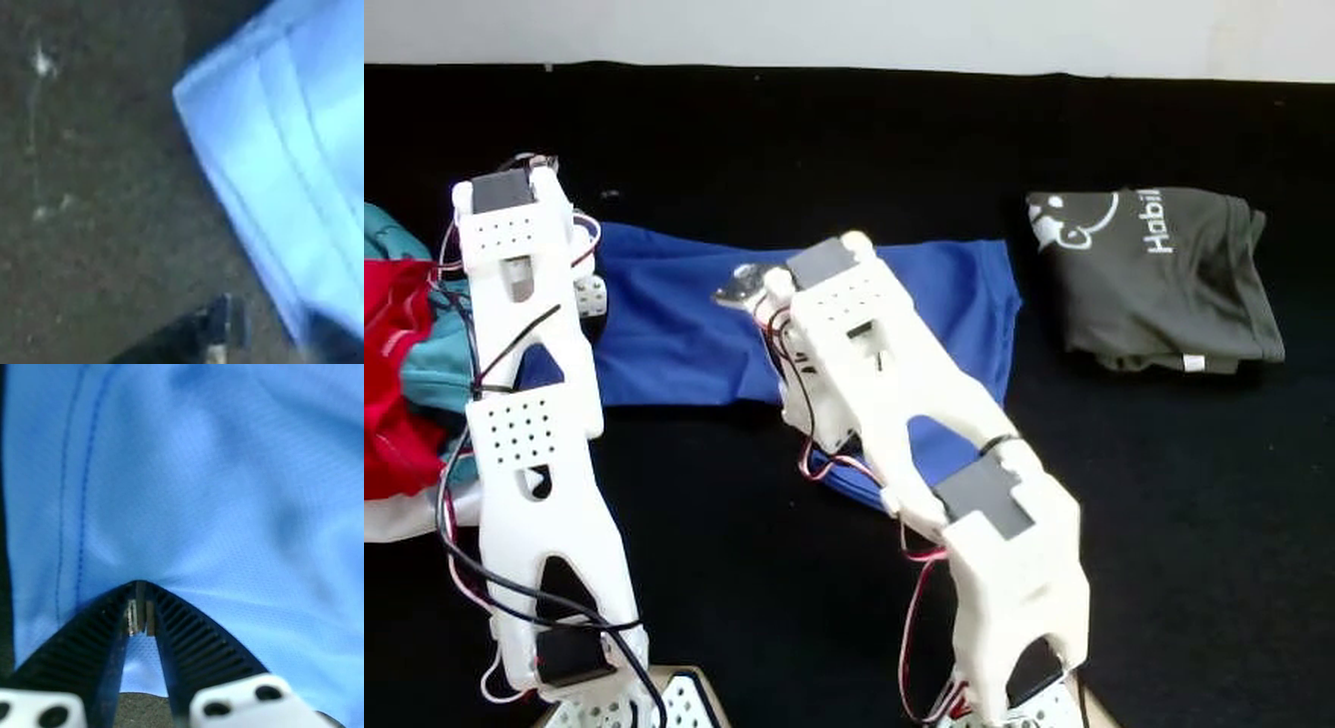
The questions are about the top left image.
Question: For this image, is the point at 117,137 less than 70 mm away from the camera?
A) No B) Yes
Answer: A

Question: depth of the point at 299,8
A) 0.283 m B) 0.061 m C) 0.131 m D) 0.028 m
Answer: C

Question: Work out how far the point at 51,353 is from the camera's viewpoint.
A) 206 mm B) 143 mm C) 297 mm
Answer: A

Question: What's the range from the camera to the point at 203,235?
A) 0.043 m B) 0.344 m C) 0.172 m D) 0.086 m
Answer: C

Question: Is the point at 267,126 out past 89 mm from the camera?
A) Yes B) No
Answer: A

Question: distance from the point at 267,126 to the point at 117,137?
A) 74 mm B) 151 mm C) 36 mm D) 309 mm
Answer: C

